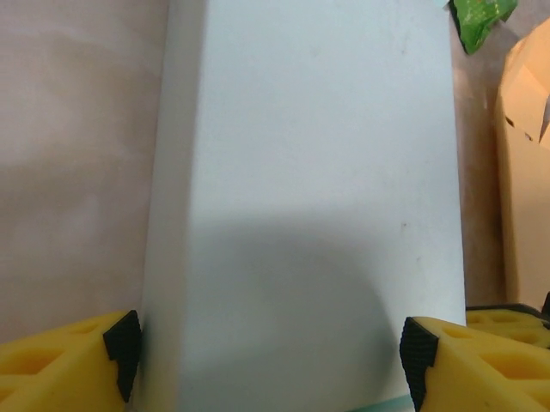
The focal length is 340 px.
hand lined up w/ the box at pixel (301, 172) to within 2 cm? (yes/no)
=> no
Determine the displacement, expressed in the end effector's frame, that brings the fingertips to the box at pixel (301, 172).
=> right 0.7 cm, then up 4.2 cm, then forward 1.3 cm
